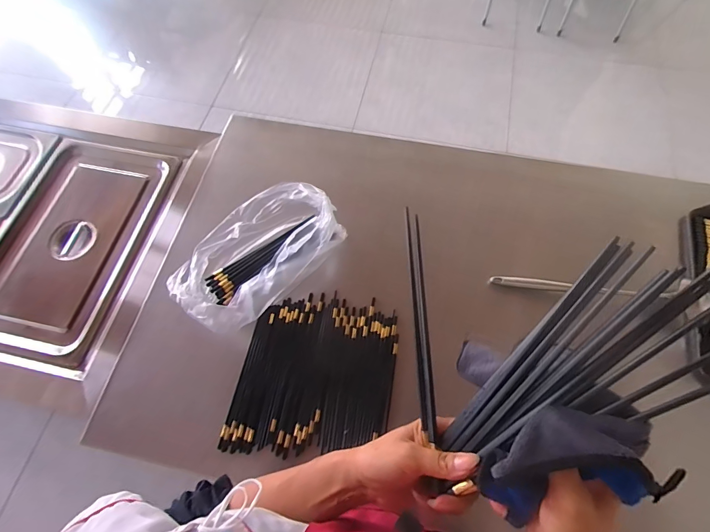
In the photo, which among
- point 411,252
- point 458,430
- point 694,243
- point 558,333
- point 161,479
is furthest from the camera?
point 694,243

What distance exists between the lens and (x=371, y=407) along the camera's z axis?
0.676 metres

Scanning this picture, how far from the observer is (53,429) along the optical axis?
51.69 inches

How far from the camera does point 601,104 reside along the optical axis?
208.1 cm

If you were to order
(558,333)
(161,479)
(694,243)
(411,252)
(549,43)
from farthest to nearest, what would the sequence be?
1. (549,43)
2. (694,243)
3. (161,479)
4. (411,252)
5. (558,333)

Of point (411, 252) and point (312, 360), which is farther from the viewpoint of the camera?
point (312, 360)

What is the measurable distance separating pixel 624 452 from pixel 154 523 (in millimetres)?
360

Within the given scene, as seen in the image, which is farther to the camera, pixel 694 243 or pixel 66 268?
pixel 66 268

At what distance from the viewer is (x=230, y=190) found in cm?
88.0

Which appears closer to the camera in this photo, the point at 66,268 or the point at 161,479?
the point at 161,479

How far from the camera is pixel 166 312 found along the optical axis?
76.6cm

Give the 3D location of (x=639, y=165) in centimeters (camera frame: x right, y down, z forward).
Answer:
(140.2, -49.6, 188.1)

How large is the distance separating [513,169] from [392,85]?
90.2 cm

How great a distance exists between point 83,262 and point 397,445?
0.856m

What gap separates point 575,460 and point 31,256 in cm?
106.8

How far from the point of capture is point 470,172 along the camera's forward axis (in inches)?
36.52

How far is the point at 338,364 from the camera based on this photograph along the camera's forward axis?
2.321 ft

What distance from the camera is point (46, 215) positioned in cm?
92.3

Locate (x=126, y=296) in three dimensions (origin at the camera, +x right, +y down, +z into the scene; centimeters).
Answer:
(-48.0, 6.3, 80.1)

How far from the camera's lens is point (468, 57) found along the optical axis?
2.020 meters

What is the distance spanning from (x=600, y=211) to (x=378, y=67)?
1.570m

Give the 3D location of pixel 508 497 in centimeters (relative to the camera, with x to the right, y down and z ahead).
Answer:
(12.4, 18.7, 30.8)

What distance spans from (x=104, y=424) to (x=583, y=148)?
2226 millimetres
